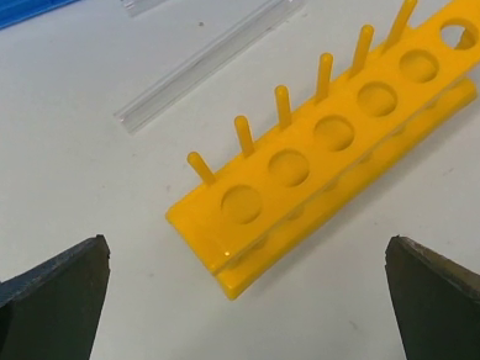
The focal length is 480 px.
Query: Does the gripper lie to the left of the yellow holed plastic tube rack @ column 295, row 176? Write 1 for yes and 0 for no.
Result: 1
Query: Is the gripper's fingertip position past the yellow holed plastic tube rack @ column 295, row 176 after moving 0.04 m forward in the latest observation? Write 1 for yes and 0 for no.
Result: 0
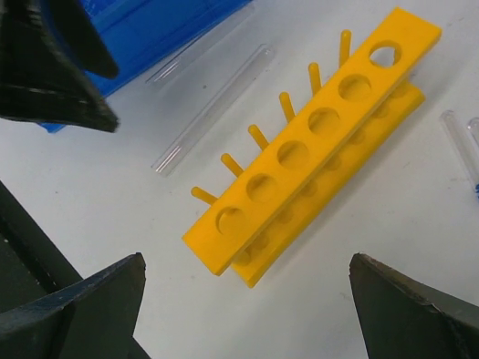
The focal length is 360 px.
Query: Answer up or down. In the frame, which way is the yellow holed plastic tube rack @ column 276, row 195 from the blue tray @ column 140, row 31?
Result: down
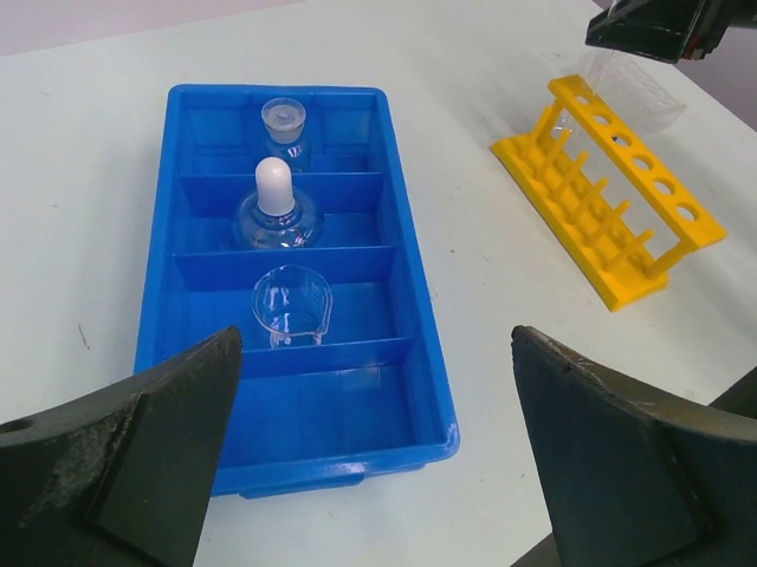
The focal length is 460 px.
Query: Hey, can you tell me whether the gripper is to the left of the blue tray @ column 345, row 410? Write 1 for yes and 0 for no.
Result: 0
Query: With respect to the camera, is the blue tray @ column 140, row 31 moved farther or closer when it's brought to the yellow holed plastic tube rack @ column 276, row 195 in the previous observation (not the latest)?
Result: closer
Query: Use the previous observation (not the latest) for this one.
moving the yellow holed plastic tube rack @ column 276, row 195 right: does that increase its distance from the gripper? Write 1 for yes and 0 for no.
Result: 1
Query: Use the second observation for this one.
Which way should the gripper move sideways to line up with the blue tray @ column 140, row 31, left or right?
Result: left
